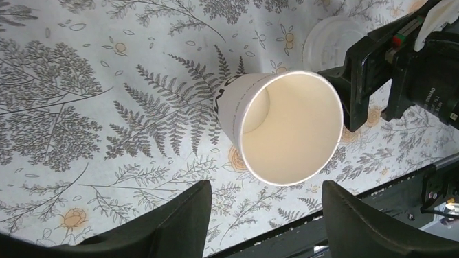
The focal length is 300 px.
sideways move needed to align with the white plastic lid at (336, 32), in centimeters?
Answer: Right by 7.5cm
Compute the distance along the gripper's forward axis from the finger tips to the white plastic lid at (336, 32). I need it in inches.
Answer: ~9.1in
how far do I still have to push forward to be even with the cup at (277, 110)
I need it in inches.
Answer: ~5.5in
